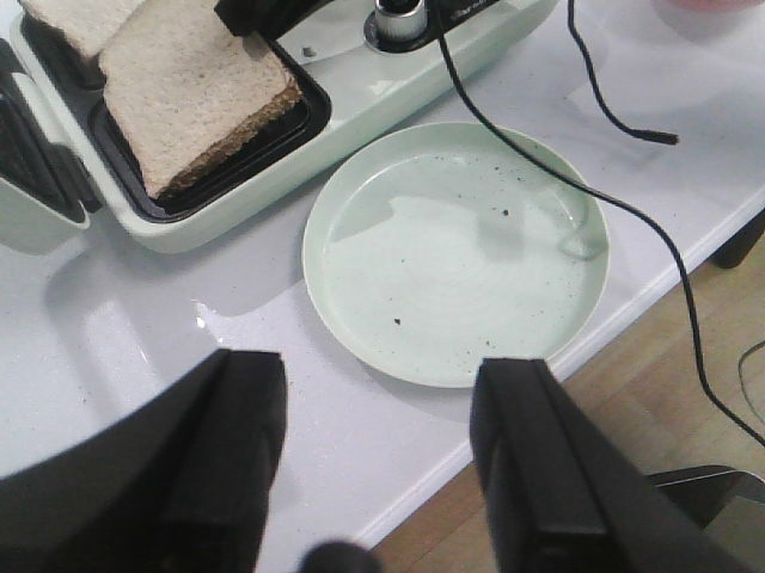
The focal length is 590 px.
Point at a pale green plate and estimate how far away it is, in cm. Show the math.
Pixel: (450, 257)
Edges: (328, 181), (568, 340)
Size in pixels = √((568 − 328)² + (340 − 181)²) = 288 px
Real size ≈ 18.2 cm
Depth = focal length × real size / size in pixels = 590 × 18.2 / 288 = 37.3 cm
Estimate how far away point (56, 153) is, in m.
0.339
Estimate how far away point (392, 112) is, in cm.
38.8
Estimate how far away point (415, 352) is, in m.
0.351
